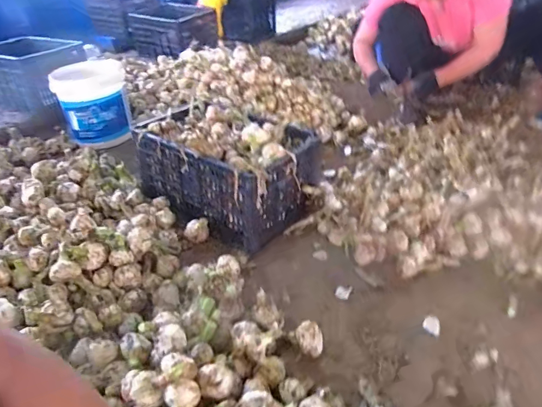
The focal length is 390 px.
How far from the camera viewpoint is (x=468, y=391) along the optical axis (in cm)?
72.6

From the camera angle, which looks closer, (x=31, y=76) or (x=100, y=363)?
(x=100, y=363)

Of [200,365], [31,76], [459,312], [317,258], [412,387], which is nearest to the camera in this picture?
[200,365]

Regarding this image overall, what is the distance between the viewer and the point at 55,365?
1.081 feet

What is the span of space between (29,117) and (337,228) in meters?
1.370

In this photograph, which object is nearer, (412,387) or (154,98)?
(412,387)

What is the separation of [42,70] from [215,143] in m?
1.132

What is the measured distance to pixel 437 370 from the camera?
0.761m

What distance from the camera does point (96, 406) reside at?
1.083 ft

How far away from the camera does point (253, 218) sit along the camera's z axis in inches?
39.40

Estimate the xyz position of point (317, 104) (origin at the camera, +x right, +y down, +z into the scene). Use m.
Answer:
(0.190, -0.405, 1.654)

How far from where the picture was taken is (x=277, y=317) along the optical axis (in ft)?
2.656

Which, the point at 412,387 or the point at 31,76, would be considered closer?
the point at 412,387

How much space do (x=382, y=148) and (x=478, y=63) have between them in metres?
0.518

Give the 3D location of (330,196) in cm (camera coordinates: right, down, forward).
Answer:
(16.0, -1.8, 108.6)

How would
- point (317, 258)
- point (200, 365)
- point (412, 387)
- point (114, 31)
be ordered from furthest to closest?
point (114, 31) > point (317, 258) > point (412, 387) > point (200, 365)

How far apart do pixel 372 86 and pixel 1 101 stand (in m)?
1.527

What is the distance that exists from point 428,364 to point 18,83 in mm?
1772

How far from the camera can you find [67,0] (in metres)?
2.303

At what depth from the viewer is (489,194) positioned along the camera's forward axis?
1069mm

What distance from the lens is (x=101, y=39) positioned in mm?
2340

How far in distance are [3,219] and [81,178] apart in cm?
25.6

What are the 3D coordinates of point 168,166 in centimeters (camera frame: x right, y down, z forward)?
(-29.2, -10.4, 111.2)
